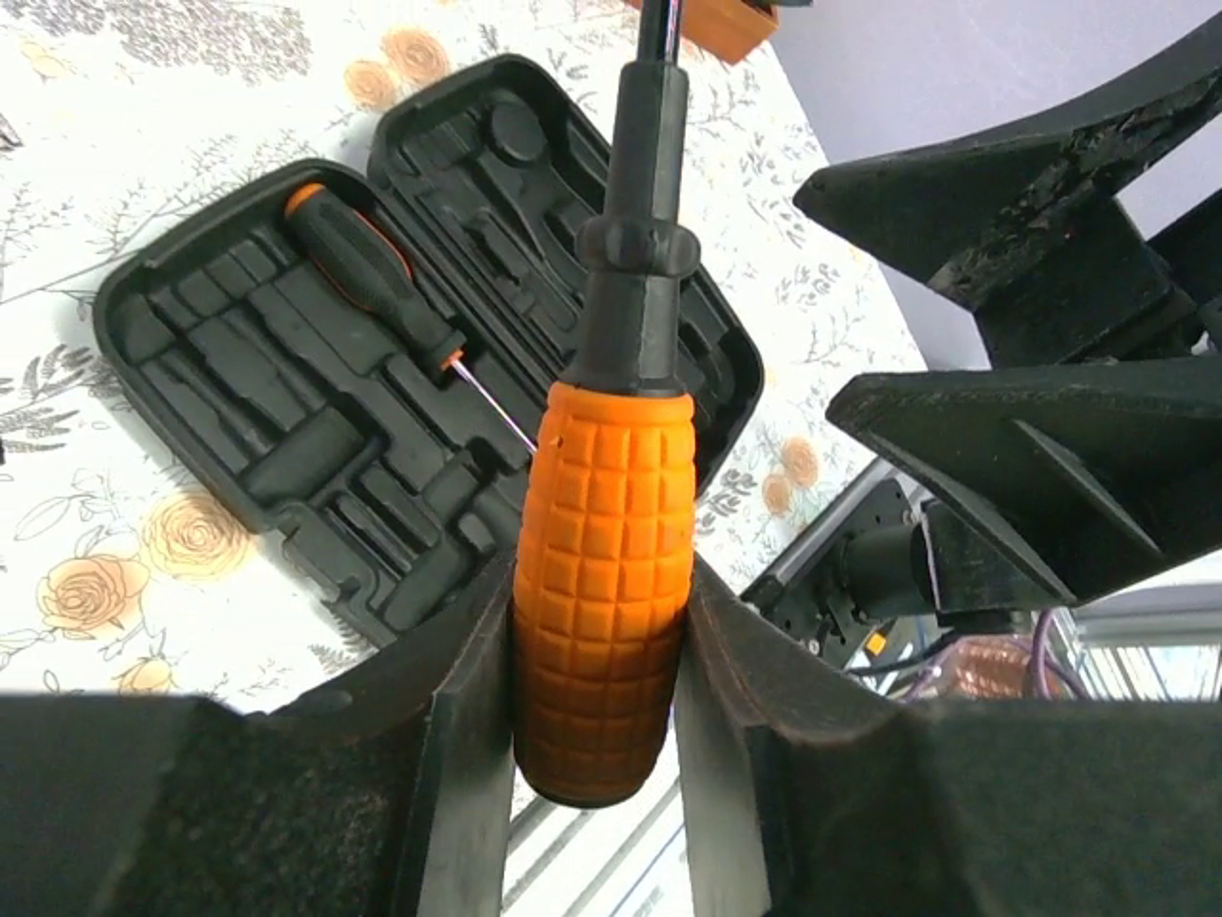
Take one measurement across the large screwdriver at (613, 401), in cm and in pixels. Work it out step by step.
Physical size ≈ 2.0 cm
Opposite edges: (550, 394), (692, 411)
Apparent size = √((692 − 550)² + (411 − 394)²) = 143 px
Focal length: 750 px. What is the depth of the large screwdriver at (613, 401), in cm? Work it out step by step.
Depth = focal length × physical size / apparent size = 750 × 2.0 / 143 = 10.5 cm
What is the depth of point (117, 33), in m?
0.316
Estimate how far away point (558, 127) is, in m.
0.431
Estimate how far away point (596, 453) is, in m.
0.097
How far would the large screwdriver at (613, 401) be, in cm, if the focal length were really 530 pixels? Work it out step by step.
Depth = focal length × physical size / apparent size = 530 × 2.0 / 143 = 7.4 cm
